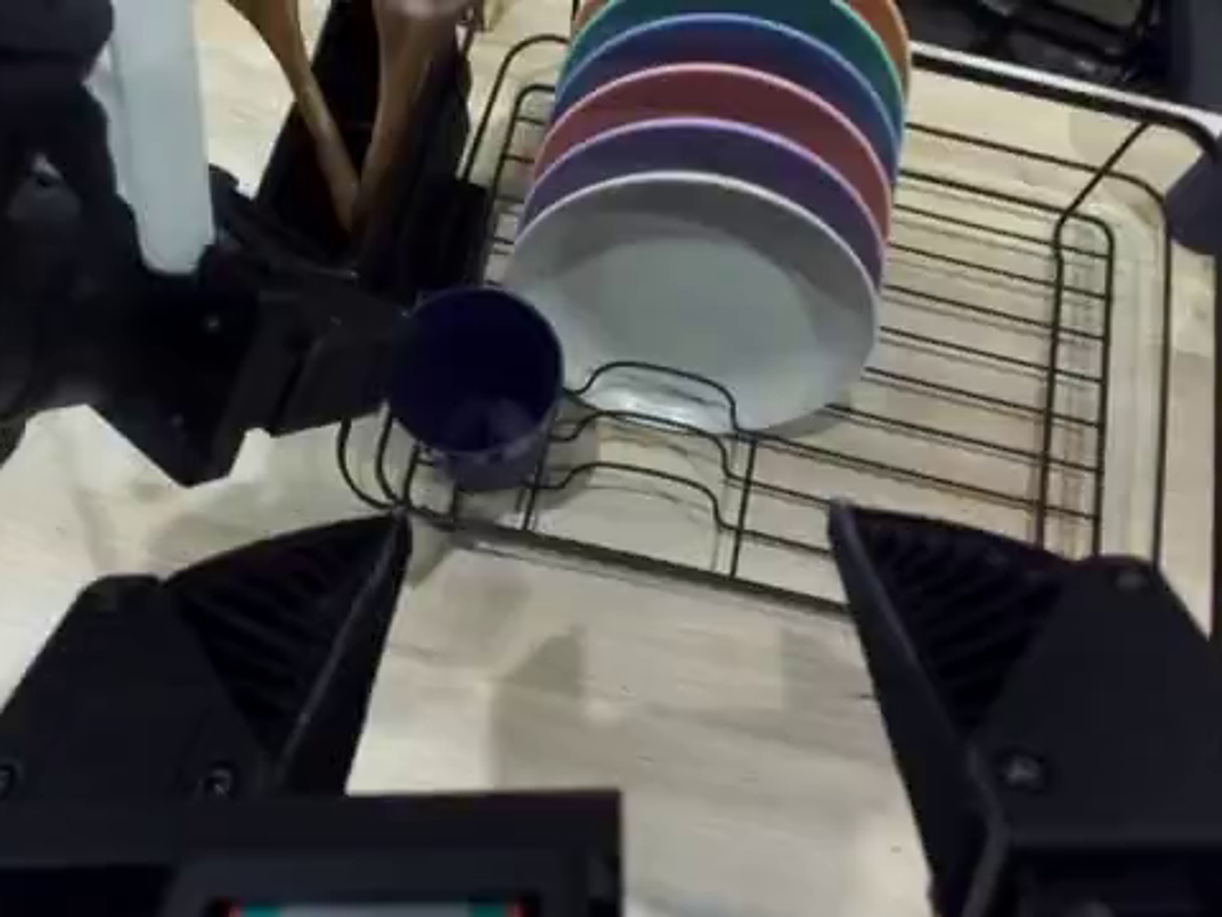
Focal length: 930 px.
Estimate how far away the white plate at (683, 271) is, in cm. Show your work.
True size ≈ 17.2 cm
Opposite edges: (511, 260), (874, 338)
Apparent size = √((874 − 511)² + (338 − 260)²) = 371 px
Distance from the camera = focal length × true size / apparent size = 930 × 17.2 / 371 = 43.1 cm
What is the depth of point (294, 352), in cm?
26.6
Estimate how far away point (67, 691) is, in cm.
12.5
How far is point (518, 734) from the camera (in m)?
0.465
